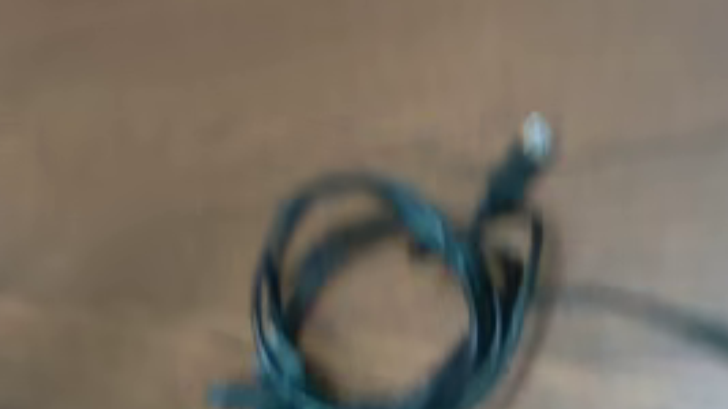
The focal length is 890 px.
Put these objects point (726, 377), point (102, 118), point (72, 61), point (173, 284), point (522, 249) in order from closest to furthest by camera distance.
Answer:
point (726, 377), point (522, 249), point (173, 284), point (102, 118), point (72, 61)

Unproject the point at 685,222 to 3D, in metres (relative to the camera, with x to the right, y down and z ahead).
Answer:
(0.134, 0.008, 0.371)

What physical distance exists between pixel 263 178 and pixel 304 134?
0.112ft

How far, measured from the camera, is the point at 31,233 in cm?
59.2

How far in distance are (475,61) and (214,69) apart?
0.184 metres

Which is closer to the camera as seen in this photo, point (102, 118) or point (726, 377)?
point (726, 377)

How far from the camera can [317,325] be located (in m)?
0.443

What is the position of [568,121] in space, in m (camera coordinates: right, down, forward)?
(0.096, -0.038, 0.420)

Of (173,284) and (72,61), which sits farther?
(72,61)

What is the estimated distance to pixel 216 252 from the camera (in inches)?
19.66

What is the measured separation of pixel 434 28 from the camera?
0.484 metres

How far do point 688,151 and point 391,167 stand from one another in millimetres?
147

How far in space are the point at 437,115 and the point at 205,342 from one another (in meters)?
0.173

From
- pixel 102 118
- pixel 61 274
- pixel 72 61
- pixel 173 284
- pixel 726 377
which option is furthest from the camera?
pixel 72 61

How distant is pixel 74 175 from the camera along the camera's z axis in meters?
0.594

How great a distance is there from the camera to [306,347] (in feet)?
1.446

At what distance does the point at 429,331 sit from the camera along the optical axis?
411 mm

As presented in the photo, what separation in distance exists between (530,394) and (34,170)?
403 millimetres

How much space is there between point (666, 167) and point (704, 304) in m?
0.064

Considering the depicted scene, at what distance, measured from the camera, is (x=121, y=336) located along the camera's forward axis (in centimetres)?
51.0

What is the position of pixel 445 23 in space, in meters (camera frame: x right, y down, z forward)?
(0.044, -0.097, 0.482)

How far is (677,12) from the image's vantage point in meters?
0.415

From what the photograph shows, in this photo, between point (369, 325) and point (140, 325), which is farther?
point (140, 325)
